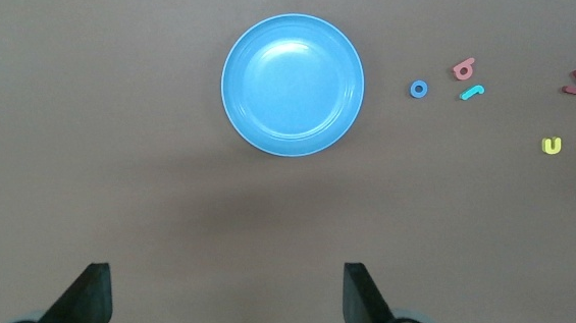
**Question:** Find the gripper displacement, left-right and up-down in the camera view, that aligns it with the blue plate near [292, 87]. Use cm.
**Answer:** right by 6.5, up by 7.7

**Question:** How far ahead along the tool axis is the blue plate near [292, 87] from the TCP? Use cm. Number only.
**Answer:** 41.0

